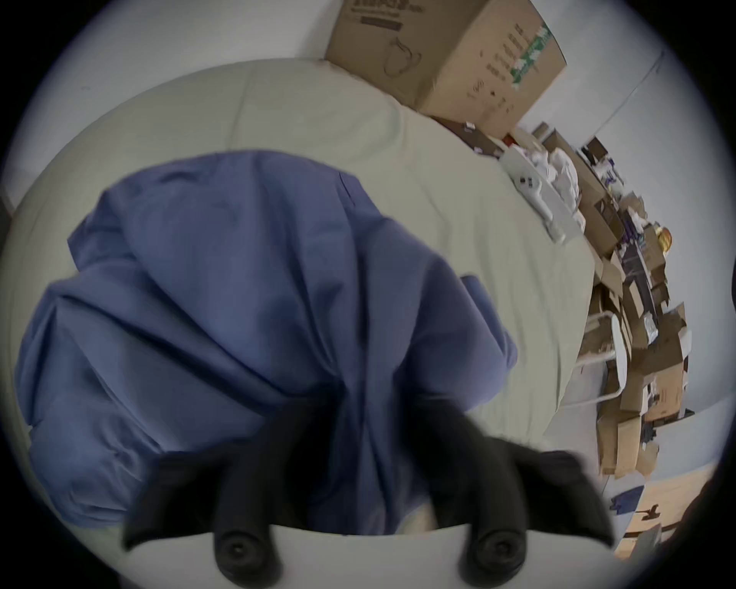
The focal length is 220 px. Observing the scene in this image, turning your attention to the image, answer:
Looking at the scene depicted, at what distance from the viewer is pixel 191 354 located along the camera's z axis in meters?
0.096

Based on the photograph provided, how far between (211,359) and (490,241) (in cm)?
30.2

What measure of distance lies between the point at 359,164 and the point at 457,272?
162 millimetres

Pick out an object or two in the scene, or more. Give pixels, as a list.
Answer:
- shirt (222, 298)

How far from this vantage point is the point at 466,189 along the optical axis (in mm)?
280

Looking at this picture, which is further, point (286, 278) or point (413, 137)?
point (413, 137)

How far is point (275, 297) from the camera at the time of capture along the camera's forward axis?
11.6 cm

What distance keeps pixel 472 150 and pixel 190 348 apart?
559 mm

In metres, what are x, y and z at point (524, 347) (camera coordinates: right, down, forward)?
(0.171, 0.058, 0.195)

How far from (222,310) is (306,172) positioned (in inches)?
4.80

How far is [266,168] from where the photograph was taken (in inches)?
5.80

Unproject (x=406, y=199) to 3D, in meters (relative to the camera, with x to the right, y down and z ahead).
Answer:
(0.042, -0.105, 0.221)

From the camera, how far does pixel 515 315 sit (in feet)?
0.686

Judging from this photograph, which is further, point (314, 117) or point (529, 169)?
point (529, 169)

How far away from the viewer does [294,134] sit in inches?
8.42

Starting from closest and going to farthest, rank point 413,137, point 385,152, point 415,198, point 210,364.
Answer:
point 210,364 → point 415,198 → point 385,152 → point 413,137

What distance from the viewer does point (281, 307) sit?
115 mm

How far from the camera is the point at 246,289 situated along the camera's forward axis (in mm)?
112
